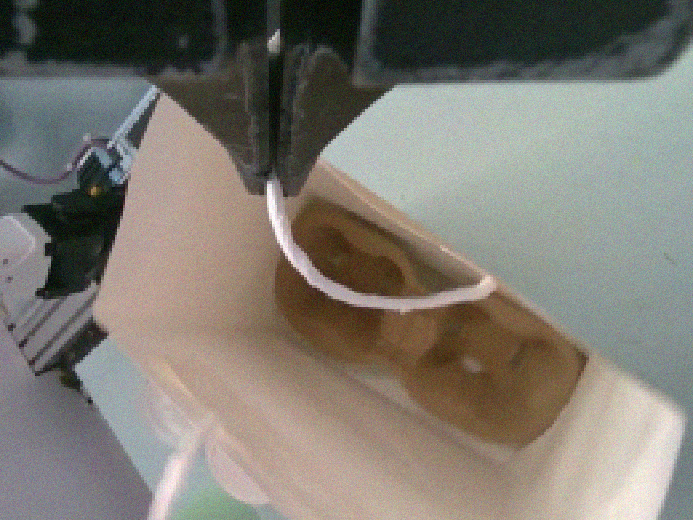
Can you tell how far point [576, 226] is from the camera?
17.5 inches
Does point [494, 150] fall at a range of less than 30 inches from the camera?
yes
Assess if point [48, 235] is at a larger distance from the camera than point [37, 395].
no
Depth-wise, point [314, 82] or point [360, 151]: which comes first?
point [314, 82]
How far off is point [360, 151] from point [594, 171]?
7.1 inches
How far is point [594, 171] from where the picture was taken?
17.0 inches
